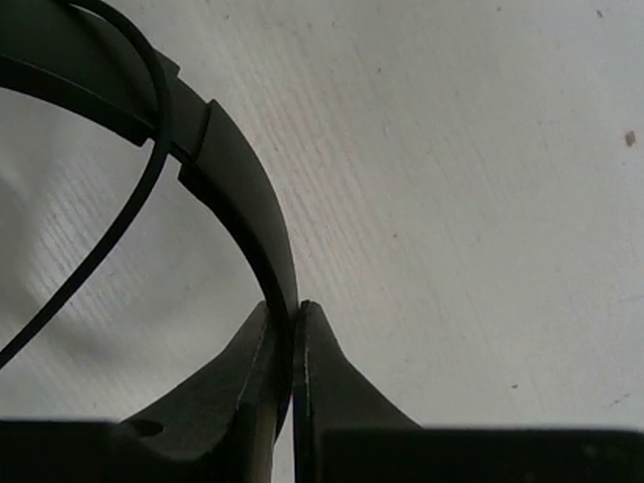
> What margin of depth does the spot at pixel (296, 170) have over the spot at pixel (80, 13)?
140 millimetres
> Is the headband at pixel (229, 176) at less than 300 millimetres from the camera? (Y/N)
Y
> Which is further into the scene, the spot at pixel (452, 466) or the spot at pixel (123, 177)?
the spot at pixel (123, 177)
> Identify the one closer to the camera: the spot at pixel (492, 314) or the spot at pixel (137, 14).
the spot at pixel (137, 14)
